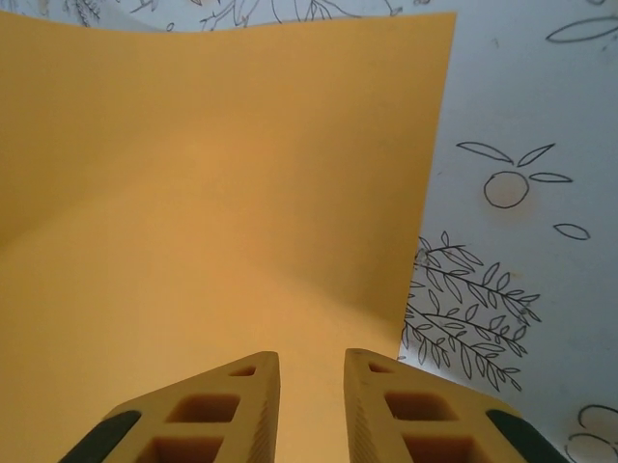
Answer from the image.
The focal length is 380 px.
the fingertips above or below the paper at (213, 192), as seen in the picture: below
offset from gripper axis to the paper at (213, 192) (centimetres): left 3.5, up 2.4
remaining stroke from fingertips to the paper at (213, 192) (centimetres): 5.8
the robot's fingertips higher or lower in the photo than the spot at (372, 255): lower
